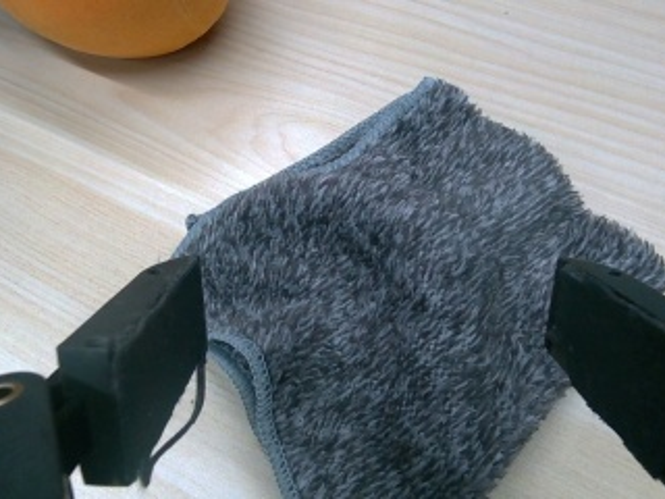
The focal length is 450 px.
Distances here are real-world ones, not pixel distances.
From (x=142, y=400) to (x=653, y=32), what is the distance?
30.0cm

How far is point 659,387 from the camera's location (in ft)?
0.220

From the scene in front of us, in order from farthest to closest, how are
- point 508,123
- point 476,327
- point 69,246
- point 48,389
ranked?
1. point 508,123
2. point 69,246
3. point 476,327
4. point 48,389

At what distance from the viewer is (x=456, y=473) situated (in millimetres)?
132

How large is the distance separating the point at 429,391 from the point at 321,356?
37 millimetres

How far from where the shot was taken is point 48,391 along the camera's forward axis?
0.061 metres

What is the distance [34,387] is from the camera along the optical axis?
61mm

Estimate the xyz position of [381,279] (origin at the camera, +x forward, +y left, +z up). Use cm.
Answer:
(15.7, -1.7, -1.0)

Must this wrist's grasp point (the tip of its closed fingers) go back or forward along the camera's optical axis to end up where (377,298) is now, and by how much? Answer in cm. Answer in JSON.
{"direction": "forward", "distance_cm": 4.5}

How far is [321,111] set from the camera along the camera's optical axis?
0.221 metres

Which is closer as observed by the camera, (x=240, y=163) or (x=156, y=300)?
(x=156, y=300)

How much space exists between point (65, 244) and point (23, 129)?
74 mm

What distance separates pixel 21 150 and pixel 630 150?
0.286m

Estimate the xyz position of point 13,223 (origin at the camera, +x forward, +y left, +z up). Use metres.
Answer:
(0.198, 0.140, 0.011)

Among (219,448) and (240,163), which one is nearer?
(219,448)

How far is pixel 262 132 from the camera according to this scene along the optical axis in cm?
21.6

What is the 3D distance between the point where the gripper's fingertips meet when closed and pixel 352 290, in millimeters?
53

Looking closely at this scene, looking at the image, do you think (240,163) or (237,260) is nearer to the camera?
(237,260)

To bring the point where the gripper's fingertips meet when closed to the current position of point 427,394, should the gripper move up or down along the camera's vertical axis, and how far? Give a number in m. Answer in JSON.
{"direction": "down", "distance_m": 0.038}

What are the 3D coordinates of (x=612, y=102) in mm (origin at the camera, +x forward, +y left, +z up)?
(219, -137, 72)

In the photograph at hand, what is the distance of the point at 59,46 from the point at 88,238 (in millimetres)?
128

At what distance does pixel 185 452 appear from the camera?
0.506 feet

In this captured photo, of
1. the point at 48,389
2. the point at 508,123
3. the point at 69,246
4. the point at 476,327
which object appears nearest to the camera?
the point at 48,389

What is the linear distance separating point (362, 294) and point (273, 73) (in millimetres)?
135

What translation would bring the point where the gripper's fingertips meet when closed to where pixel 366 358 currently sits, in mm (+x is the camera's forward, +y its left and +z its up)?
(37, -2, -30)

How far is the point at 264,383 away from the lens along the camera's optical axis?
0.137 m

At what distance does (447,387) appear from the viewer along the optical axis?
13.7cm
